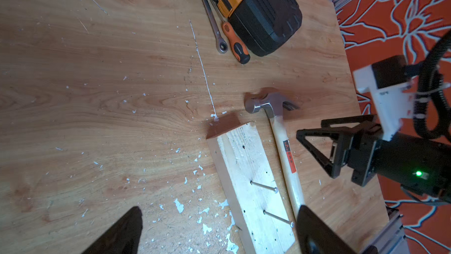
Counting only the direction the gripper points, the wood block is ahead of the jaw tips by 5.8 inches.
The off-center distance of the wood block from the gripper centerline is 1.1 inches right.
